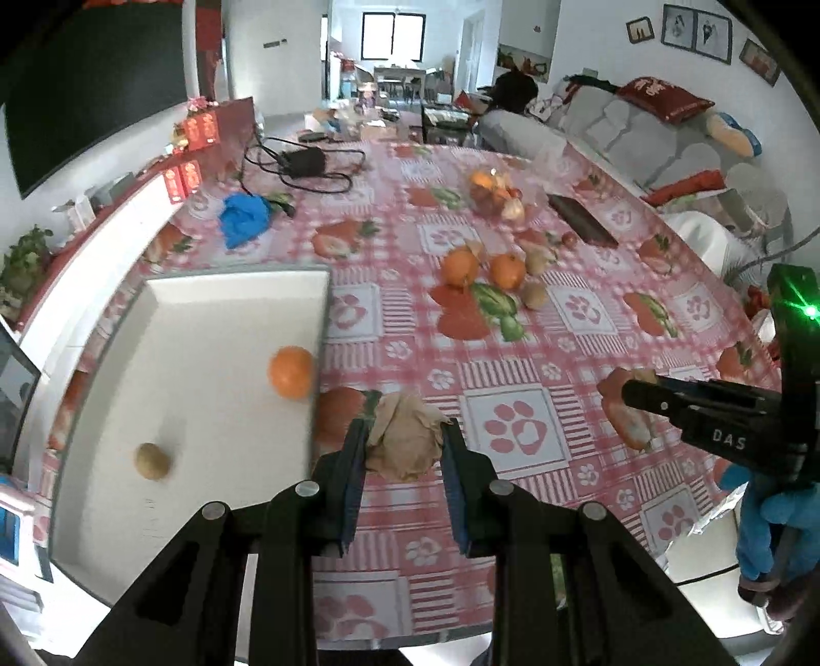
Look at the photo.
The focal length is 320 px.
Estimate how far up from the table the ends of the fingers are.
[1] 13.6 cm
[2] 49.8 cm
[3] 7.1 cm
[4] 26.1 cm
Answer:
3
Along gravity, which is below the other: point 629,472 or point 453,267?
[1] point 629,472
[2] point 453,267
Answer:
1
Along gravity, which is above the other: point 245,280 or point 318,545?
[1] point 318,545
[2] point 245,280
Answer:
1
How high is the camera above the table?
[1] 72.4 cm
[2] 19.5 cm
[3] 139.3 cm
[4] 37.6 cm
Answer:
2
